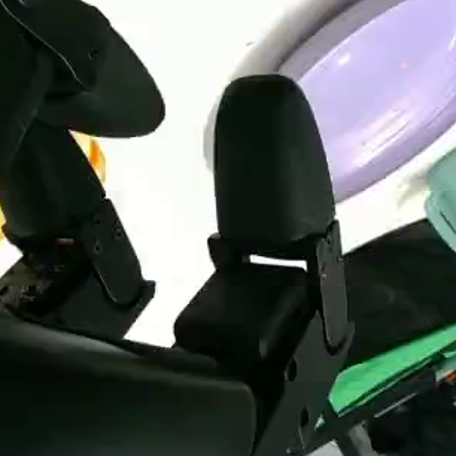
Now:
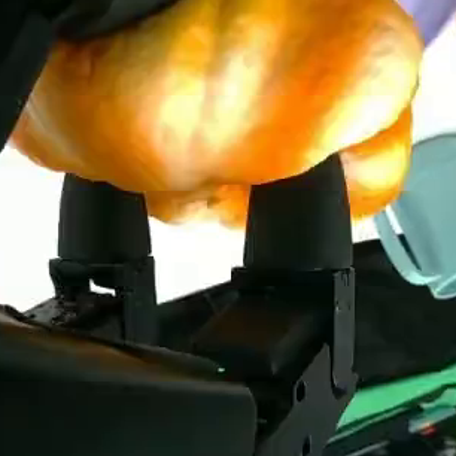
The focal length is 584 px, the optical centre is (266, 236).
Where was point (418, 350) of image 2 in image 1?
[446, 307]
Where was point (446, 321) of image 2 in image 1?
out of view
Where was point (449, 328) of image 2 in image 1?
out of view
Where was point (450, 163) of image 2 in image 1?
out of view
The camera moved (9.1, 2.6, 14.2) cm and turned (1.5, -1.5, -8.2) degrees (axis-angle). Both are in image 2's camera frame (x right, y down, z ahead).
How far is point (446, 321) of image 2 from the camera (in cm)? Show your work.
Match in image 1: out of view, so can't triangulate
Depth ≈ 84.3 cm
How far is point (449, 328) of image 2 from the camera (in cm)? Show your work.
Match in image 1: out of view, so can't triangulate
Depth ≈ 84.0 cm
